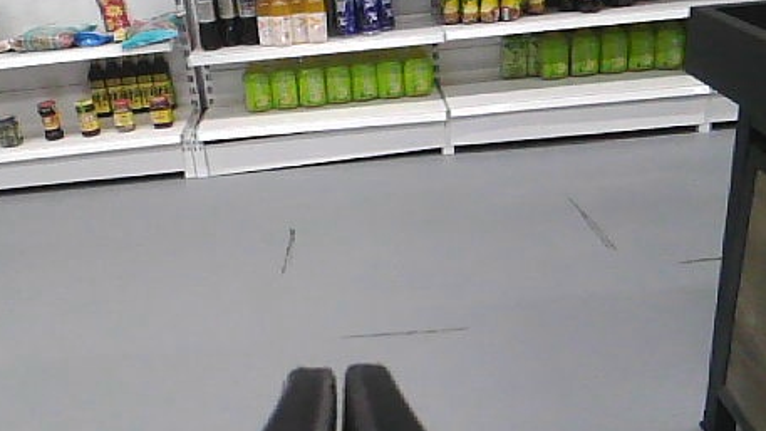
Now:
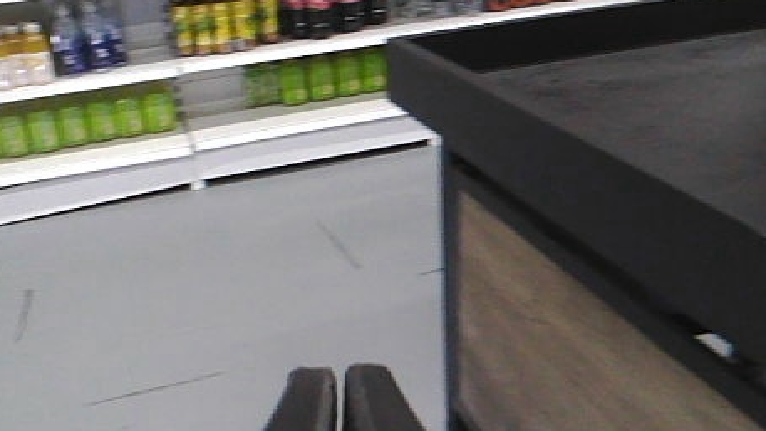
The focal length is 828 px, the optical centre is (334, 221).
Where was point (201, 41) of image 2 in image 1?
[467, 9]
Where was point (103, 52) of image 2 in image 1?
[373, 16]
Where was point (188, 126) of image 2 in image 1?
[444, 93]
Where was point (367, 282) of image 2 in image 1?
[620, 262]
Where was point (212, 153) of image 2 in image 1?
[465, 120]
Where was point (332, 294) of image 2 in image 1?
[582, 269]
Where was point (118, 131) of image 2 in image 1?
[378, 92]
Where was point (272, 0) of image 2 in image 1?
out of view
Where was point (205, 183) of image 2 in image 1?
[455, 149]
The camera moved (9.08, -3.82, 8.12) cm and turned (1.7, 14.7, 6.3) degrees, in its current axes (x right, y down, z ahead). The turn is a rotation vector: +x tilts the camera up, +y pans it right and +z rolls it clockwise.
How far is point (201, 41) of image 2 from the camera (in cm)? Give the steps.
Match in image 1: (467, 9)
Lens distortion: small
Corrected for the turn = (467, 9) rotated by (-1.7, -14.7, -6.3) degrees = (231, 34)
Shift in x = 231 - 201 = 30 px
Pixels from centre = 231 - 334 = -103 px
Depth = (focal length × move right - pixels from centre × move ahead) / shift = (828 × 9.08 - (-103) × 8.12) / 30 = (7518.24 - (-836.36)) / 30 = 8354.6 / 30 = 278.5 cm
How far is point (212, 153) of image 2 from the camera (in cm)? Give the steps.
Match in image 1: (465, 120)
Lens distortion: small
Corrected for the turn = (465, 120) rotated by (-1.7, -14.7, -6.3) degrees = (241, 143)
Shift in x = 241 - 212 = 29 px
Pixels from centre = 241 - 334 = -93 px
Depth = (focal length × move right - pixels from centre × move ahead) / shift = (828 × 9.08 - (-93) × 8.12) / 29 = (7518.24 - (-755.16)) / 29 = 8273.4 / 29 = 285.3 cm
